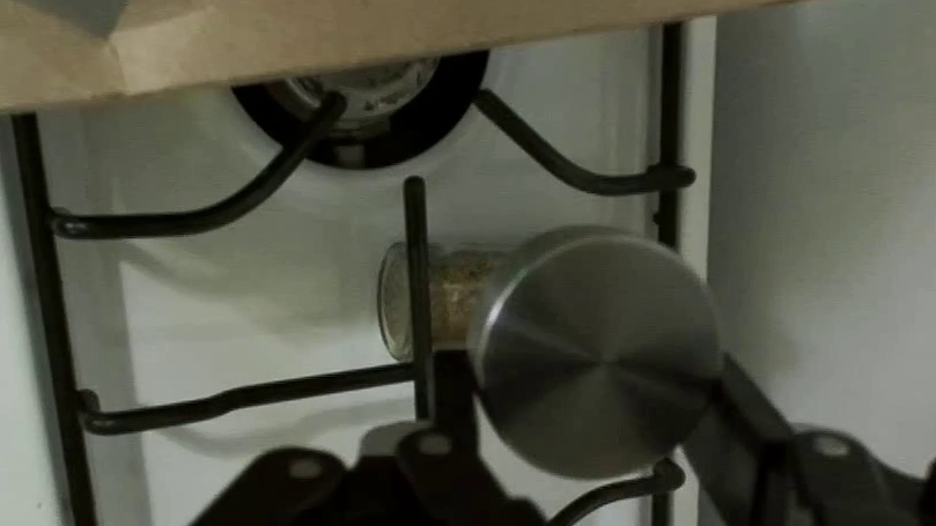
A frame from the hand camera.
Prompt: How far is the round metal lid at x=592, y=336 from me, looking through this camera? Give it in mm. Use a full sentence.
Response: Along the camera's viewing axis, the round metal lid at x=592, y=336 is 150 mm out.

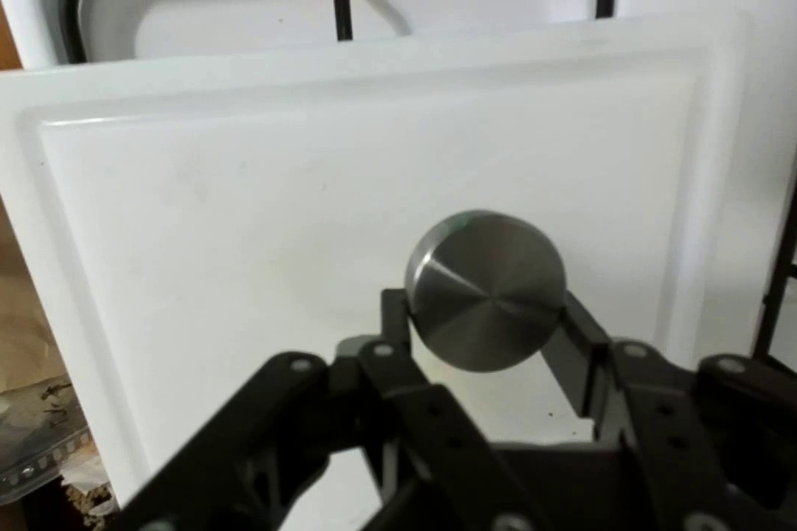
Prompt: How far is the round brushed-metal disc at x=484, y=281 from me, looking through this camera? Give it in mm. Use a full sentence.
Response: Along the camera's viewing axis, the round brushed-metal disc at x=484, y=281 is 152 mm out.

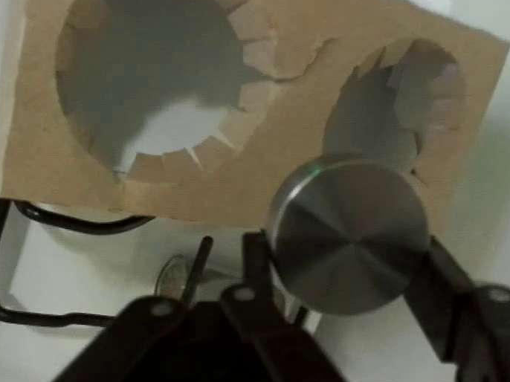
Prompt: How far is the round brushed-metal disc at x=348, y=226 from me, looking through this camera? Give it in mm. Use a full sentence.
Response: Along the camera's viewing axis, the round brushed-metal disc at x=348, y=226 is 154 mm out.

